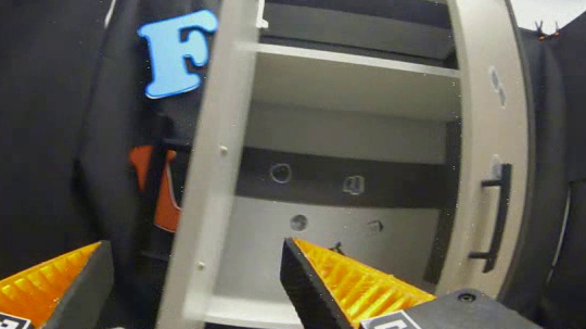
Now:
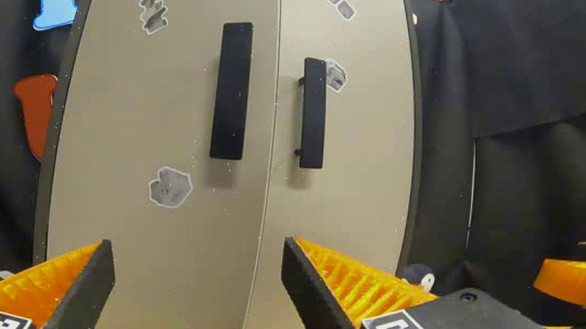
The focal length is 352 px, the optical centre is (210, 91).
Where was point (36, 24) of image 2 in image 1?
[149, 92]
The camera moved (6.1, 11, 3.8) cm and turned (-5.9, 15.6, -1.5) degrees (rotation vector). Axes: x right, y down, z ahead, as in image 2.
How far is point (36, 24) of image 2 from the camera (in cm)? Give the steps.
Match in image 1: (149, 92)
Lens distortion: too large to triangulate
Estimated depth ≈ 95.8 cm
